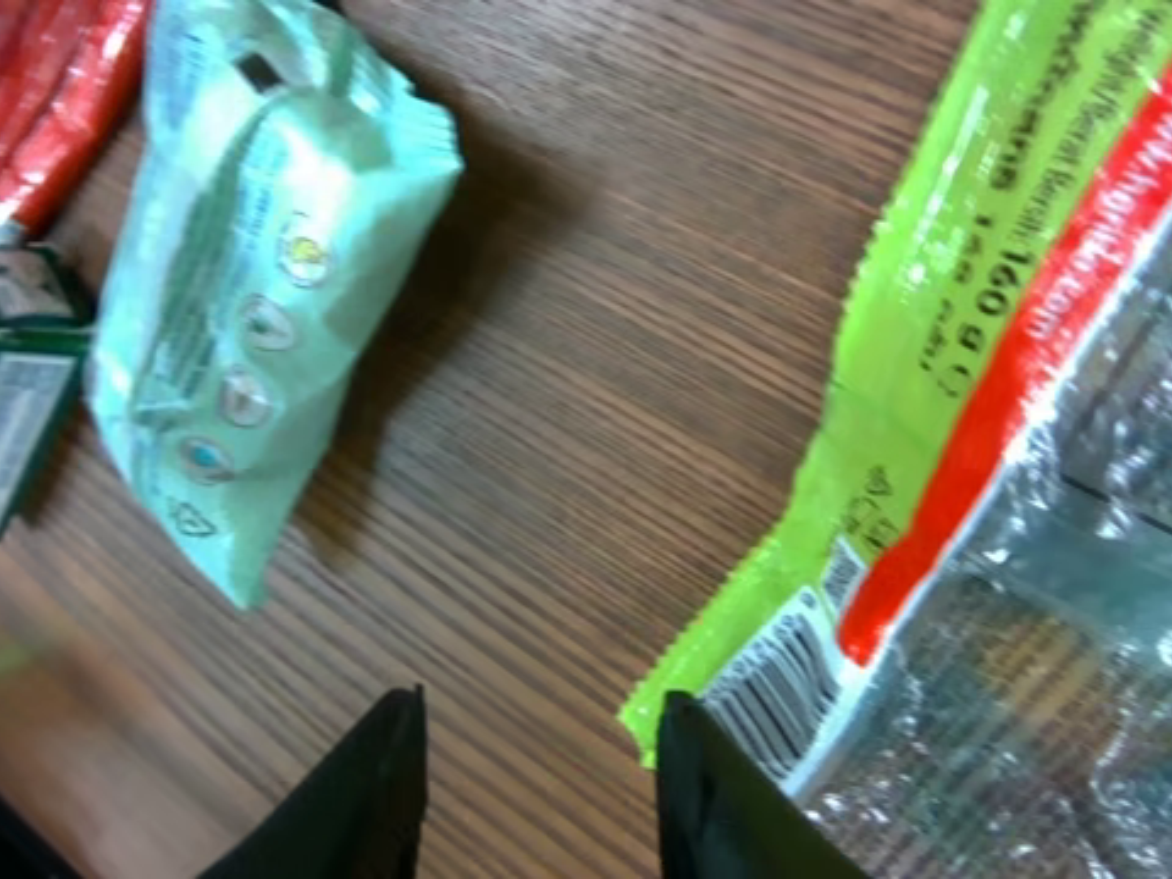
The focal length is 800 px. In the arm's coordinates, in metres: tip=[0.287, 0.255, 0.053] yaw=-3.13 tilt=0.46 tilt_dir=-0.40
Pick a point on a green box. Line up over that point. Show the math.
Green box: at (6, 338)
Spot straight below the gripper: (682, 544)
Offset right in the picture ≈ -0.162 m
Offset up in the picture ≈ 0.033 m
Picture right, in the arm's axes = (cos(yaw), sin(yaw)) = (cos(-3.13), sin(-3.13)) = (-1.000, -0.012)
Picture up, in the arm's axes = (-sin(yaw), cos(yaw)) = (0.012, -1.000)
Move = offset right · picture right + offset up · picture up = -0.162 · (-1.000, -0.012) + 0.033 · (0.012, -1.000) = (0.162, -0.031) m
New position = tip + move = (0.287, 0.255) + (0.162, -0.031) = (0.449, 0.224) m
Length of the move = √(0.162² + (-0.031)²) = 0.165 m
Lined up to begin with (within 0.02 m)? 0.165 ≥ 0.02, so no
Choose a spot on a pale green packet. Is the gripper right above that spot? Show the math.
Pale green packet: at (299, 167)
Spot straight below the gripper: (682, 544)
Offset right in the picture ≈ -0.058 m
Offset up in the picture ≈ 0.068 m
Picture right, in the arm's axes = (cos(yaw), sin(yaw)) = (cos(-3.13), sin(-3.13)) = (-1.000, -0.012)
Picture up, in the arm's axes = (-sin(yaw), cos(yaw)) = (0.012, -1.000)
Move = offset right · picture right + offset up · picture up = -0.058 · (-1.000, -0.012) + 0.068 · (0.012, -1.000) = (0.059, -0.067) m
New position = tip + move = (0.287, 0.255) + (0.059, -0.067) = (0.346, 0.188) m
Length of the move = √(0.059² + (-0.067)²) = 0.089 m
Lined up (within 0.02 m)? 0.089 ≥ 0.02, so no
